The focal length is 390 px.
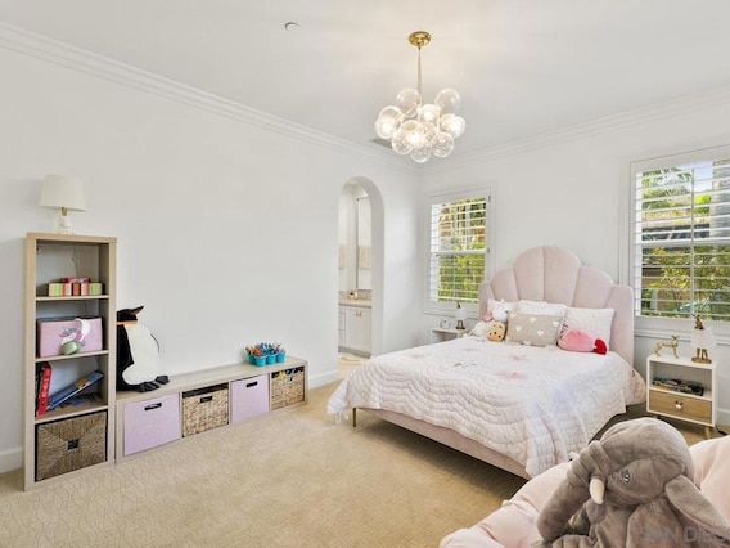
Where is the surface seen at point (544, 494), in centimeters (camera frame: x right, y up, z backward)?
(64, -78, -135)

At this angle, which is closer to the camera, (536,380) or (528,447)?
(528,447)

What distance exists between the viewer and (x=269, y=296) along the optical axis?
12.8 feet

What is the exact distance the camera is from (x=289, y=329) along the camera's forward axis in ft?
13.3

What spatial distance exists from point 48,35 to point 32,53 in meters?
0.16

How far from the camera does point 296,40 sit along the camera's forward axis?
255 centimetres

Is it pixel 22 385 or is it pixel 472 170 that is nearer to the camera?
pixel 22 385

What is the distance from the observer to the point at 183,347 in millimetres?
3317

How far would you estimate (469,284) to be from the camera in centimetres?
484

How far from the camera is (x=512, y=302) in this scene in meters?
4.12

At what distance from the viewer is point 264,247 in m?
3.84

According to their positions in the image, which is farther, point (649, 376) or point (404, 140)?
point (649, 376)

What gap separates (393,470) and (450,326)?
8.69 feet

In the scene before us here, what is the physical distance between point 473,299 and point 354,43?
3232 mm

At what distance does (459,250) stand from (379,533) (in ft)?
11.9

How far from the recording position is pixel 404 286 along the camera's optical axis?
520cm

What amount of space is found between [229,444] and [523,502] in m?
2.28

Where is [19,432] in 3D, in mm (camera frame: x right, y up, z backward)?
(-2237, -1032, -2628)

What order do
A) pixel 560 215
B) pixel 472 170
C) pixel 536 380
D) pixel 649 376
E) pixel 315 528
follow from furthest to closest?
pixel 472 170, pixel 560 215, pixel 649 376, pixel 536 380, pixel 315 528

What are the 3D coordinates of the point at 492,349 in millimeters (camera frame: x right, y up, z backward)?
(1121, -657, -3333)

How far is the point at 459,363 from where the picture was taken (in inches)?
113

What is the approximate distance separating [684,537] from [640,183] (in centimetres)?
350

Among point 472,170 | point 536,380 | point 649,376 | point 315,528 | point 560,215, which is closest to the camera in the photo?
point 315,528
